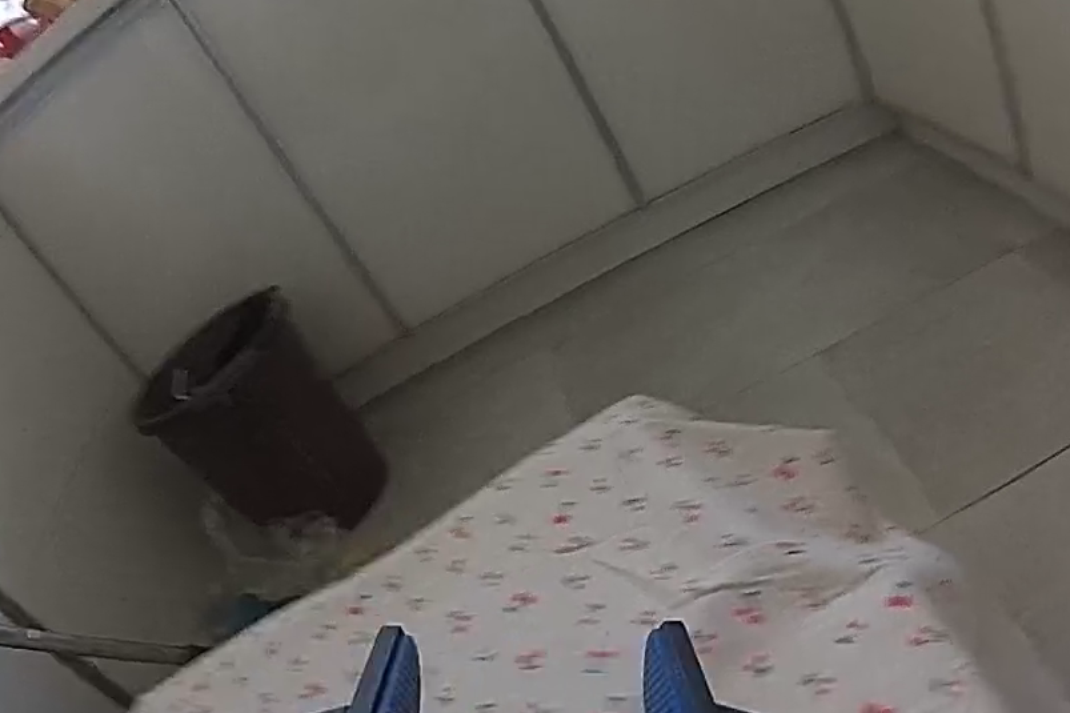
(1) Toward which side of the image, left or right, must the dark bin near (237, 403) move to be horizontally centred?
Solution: right
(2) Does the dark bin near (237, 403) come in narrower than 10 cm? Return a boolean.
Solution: false
